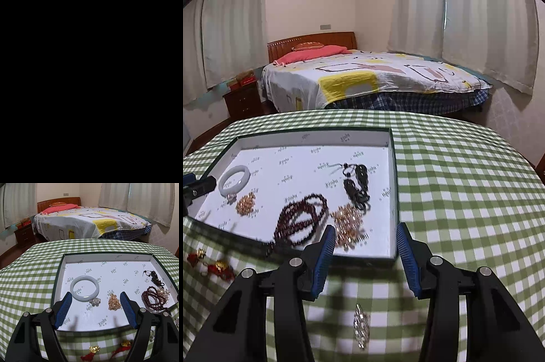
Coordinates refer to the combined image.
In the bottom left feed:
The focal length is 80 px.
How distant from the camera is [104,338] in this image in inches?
4.86

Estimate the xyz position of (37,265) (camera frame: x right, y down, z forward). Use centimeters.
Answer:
(-19.6, -2.7, 27.2)

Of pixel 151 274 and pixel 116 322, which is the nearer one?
pixel 116 322

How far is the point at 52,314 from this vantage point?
2.87 inches

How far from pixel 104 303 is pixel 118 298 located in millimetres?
35

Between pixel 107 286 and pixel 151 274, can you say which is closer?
pixel 107 286

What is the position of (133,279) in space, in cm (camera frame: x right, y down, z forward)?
(12.7, 2.0, 22.0)

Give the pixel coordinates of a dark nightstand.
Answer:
[24, 236]

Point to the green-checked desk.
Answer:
[20,279]

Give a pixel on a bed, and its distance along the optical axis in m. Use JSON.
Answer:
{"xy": [90, 220], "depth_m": 0.448}

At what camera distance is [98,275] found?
0.769 feet

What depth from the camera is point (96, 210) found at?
100.7 centimetres

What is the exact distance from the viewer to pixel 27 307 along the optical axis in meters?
0.161

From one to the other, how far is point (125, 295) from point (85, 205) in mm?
2822

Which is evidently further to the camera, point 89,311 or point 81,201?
point 81,201

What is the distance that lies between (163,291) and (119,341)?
0.588 feet

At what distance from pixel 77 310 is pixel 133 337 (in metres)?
0.132

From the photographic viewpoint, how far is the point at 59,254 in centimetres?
33.6

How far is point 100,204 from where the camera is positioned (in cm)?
159.3

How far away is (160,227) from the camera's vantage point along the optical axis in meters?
0.987
